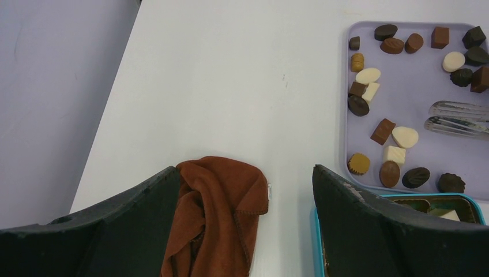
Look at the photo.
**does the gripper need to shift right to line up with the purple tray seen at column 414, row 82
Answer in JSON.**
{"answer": true}

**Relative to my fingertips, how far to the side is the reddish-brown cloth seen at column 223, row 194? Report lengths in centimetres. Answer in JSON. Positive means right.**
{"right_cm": -3.3}

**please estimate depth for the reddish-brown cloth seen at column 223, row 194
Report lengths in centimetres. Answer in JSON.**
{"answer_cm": 35.2}

